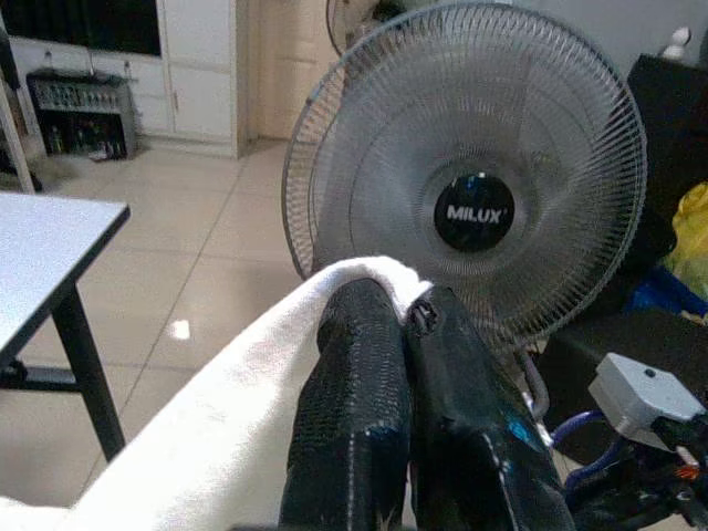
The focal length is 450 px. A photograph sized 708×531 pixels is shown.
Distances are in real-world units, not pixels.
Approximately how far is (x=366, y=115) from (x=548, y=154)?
0.215 meters

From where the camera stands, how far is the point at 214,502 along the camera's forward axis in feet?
0.331

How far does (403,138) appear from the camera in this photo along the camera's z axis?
51.7cm

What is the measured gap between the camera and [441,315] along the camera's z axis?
0.077 m

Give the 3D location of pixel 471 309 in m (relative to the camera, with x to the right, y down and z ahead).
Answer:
(0.153, 0.054, 0.598)

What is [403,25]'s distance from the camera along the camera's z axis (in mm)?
475

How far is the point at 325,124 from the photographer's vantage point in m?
0.536

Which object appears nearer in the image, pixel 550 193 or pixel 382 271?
pixel 382 271

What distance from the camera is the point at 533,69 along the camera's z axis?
1.585 ft

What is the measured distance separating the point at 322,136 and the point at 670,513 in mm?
468

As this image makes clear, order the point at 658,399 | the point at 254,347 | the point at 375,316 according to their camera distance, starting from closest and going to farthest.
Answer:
the point at 375,316
the point at 254,347
the point at 658,399

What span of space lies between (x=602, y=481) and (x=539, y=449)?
256 mm

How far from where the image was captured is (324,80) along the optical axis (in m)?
0.525

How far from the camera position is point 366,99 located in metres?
0.510

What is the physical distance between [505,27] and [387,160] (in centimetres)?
18.6

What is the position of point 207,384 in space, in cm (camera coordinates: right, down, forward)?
(-3.4, 2.7, 10.3)

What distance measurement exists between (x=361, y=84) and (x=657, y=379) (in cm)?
40.5

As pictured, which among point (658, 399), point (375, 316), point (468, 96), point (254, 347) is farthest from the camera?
point (468, 96)

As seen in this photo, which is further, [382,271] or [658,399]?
[658,399]

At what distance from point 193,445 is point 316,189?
1.587 ft

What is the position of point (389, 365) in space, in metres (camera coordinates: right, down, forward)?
(0.005, 0.014, 0.065)

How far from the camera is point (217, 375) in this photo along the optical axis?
103 mm
